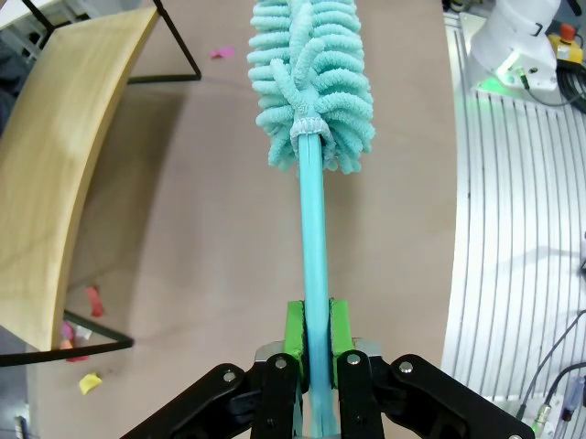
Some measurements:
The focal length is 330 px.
> Tell me how far into the scene point (75, 41) sits, measured from the camera.
32.2cm.
> Camera-to-handle @ (316, 265) range?
13.3cm.
> Where along the depth axis is point (547, 325), counting from the camera?
46.6cm.
> What distance separates point (572, 263) from the handle @ (316, 265)?
63.6cm.
> How far does point (572, 263) lie from the point of view of this shot?
48.2cm.
> Work out how far point (235, 334) is from the camera's viewpoint.
38.6cm.
